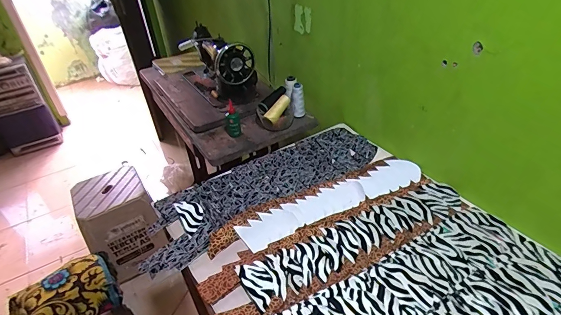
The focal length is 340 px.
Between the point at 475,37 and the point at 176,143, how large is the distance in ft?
7.617

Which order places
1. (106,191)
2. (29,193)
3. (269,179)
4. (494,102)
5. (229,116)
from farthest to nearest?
(29,193) → (106,191) → (229,116) → (269,179) → (494,102)

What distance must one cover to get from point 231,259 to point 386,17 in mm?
671

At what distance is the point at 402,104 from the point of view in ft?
2.917

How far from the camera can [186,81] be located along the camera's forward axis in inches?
56.27

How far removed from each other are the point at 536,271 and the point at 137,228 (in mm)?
1378

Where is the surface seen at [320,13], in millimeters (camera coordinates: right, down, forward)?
(122, -445, 1059)

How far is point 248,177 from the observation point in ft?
2.976

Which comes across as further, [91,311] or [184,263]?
[91,311]

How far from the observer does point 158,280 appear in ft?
5.255

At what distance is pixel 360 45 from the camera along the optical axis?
0.947m

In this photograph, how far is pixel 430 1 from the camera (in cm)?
70.6

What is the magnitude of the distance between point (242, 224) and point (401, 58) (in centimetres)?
55.2

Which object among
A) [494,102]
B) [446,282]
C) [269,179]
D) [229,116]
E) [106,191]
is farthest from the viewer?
[106,191]

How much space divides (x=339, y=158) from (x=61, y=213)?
6.529 feet

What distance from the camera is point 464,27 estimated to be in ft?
2.182

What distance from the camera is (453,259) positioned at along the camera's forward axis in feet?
2.185

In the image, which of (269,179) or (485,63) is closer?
(485,63)

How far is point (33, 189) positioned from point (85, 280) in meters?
1.462

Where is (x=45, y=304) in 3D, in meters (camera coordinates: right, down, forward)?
(-0.741, 0.466, 1.085)

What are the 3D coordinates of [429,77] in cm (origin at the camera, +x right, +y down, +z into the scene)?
(33.6, -18.1, 77.4)

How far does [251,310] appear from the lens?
2.016ft

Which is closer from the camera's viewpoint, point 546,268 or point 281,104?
point 546,268
